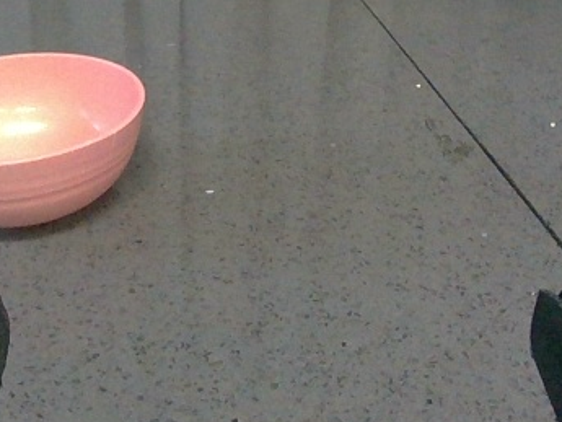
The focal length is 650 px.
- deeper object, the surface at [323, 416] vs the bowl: the bowl
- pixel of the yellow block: not in the image
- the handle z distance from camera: not found
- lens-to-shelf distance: can't see any shelf
